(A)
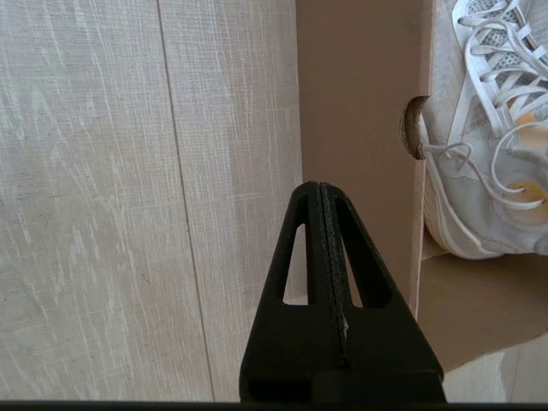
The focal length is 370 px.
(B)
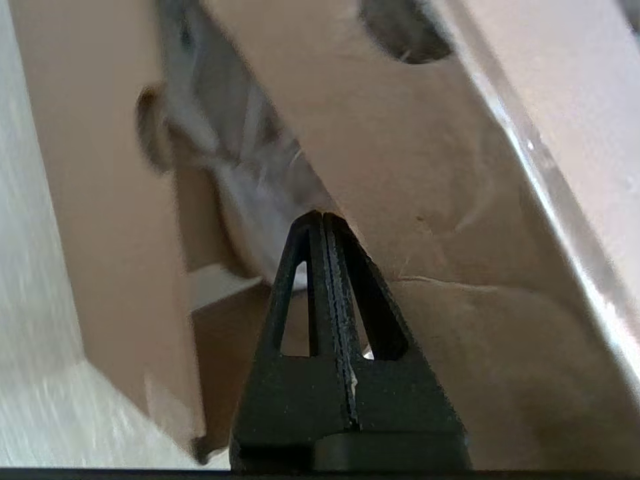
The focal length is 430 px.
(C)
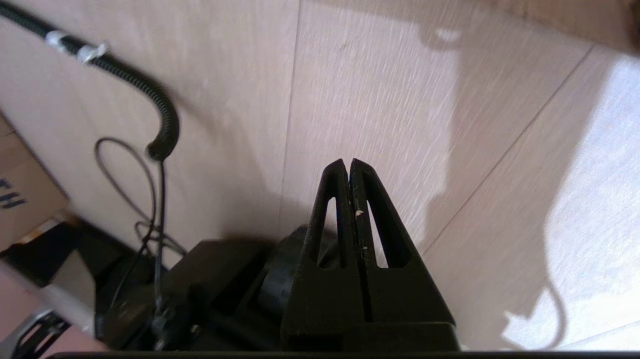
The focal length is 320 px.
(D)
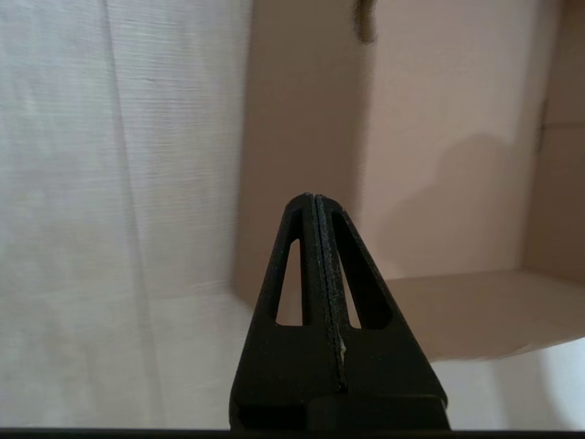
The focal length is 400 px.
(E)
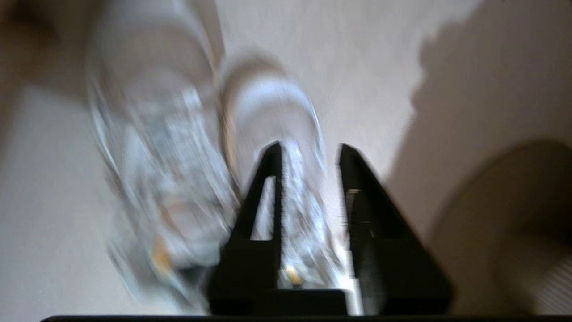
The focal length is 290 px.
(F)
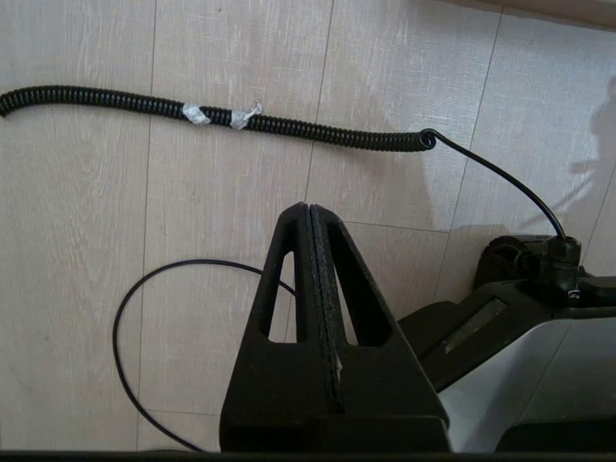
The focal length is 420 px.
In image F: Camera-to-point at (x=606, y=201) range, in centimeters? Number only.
55.3

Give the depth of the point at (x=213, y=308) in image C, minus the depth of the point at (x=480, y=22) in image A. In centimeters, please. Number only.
14.3

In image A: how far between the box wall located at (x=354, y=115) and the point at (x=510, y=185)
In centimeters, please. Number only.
11.9

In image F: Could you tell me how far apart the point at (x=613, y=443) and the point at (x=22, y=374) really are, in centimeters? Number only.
70.2

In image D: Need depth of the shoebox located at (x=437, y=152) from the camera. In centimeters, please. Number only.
31.4

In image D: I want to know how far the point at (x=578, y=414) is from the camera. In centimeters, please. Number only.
48.8

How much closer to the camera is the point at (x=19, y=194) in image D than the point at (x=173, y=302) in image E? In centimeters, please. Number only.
12.0

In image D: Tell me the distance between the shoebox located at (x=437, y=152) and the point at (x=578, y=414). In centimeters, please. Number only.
41.4

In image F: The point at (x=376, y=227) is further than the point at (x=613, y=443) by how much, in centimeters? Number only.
16.3

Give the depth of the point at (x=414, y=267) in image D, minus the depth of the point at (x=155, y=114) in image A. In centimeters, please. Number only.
9.5

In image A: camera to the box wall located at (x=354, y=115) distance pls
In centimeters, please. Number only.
20.3

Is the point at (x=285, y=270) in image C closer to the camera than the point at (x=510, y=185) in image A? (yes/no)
No

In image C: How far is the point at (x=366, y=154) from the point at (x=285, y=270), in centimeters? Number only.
16.5

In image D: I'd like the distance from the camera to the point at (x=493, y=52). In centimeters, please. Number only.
31.7

